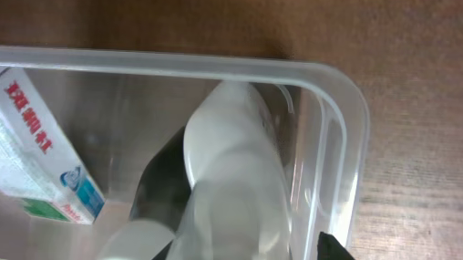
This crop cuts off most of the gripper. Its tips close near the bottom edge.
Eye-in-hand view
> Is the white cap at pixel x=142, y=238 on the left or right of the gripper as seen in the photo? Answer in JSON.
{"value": "left"}
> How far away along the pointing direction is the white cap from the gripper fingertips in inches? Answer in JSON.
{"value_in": 0.5}
